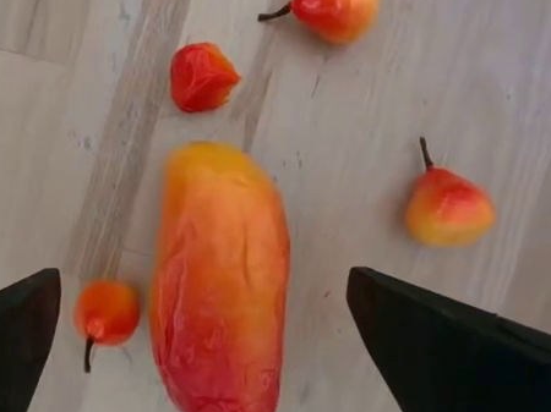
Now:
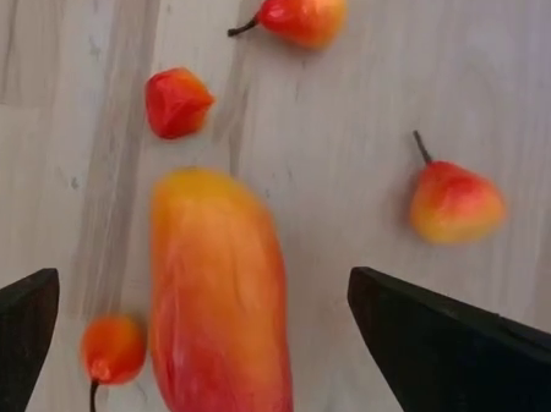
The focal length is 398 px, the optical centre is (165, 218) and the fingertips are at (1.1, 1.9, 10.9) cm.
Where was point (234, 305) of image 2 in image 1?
[240, 276]
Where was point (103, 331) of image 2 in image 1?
[100, 292]
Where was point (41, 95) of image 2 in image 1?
[64, 52]
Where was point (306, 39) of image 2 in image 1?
[333, 34]
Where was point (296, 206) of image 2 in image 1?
[303, 194]
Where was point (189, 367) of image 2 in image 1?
[187, 332]
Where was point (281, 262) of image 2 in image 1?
[288, 241]
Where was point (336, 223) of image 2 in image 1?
[337, 215]
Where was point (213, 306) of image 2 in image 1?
[219, 275]
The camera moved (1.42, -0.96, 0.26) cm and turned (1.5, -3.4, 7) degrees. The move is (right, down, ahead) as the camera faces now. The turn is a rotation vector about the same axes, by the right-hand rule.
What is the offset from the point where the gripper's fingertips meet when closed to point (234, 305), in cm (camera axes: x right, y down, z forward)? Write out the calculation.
Same point in image 1: (240, 276)
Lens distortion: small
With the camera's turn undone = (240, 276) rotated by (-1.5, 3.4, -7) degrees = (272, 276)
Parallax in x = 272 - 234 = 38 px
Pixels from centre = 272 - 165 = 107 px
Depth = (focal length · move right - pixels from centre · move ahead) / parallax = (398 · 1.42 - 107 · 0.26) / 38 = (565.16 - 27.82) / 38 = 537.34 / 38 = 14.1 cm
Right of the camera = (x - centre x) · depth / focal length = (234 - 165) · 14.1 / 398 = 2.4 cm
Down from the camera = (y - centre y) · depth / focal length = (305 - 218) · 14.1 / 398 = 3.1 cm
Offset = (right, down, depth) - fingertips = (2.4, 3.1, 14.1) - (1.1, 1.9, 10.9) = (1.3, 1.2, 3.2) cm
Between the fingers? no
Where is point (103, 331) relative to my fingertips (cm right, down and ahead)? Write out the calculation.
Same point in image 1: (100, 292)
Lens distortion: small
With the camera's turn undone = (100, 292) rotated by (-1.5, 3.4, -7) degrees = (134, 308)
Parallax in x = 134 - 103 = 31 px
Pixels from centre = 134 - 165 = -31 px
Depth = (focal length · move right - pixels from centre · move ahead) / parallax = (398 · 1.42 - (-31) · 0.26) / 31 = (565.16 - (-8.06)) / 31 = 573.22 / 31 = 18.5 cm
Right of the camera = (x - centre x) · depth / focal length = (103 - 165) · 18.5 / 398 = -2.9 cm
Down from the camera = (y - centre y) · depth / focal length = (331 - 218) · 18.5 / 398 = 5.3 cm
Offset = (right, down, depth) - fingertips = (-2.9, 5.3, 18.5) - (1.1, 1.9, 10.9) = (-4.0, 3.4, 7.6) cm
Between the fingers? no
